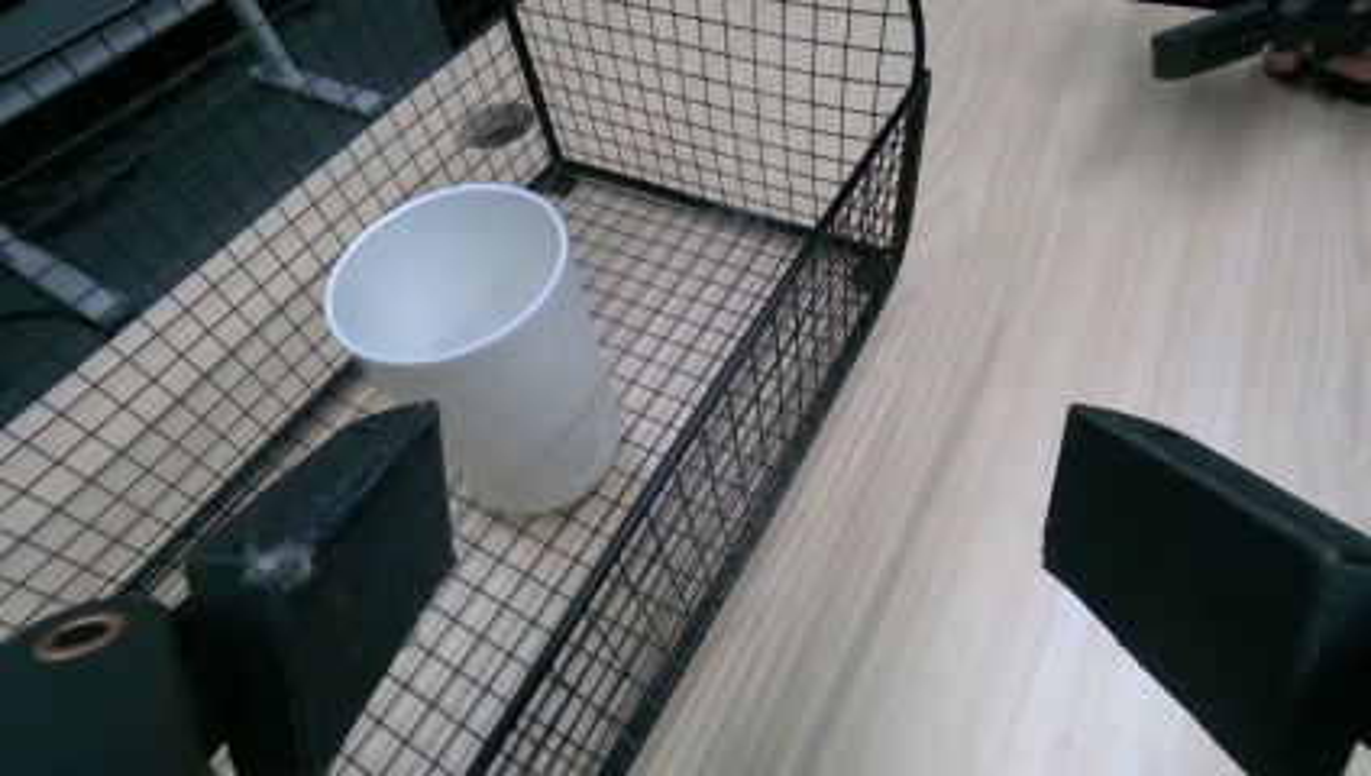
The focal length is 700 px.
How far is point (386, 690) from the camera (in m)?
0.24
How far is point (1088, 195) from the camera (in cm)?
34.3
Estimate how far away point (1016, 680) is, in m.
0.22
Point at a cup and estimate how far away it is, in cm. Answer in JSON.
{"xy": [486, 357], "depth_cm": 18.6}
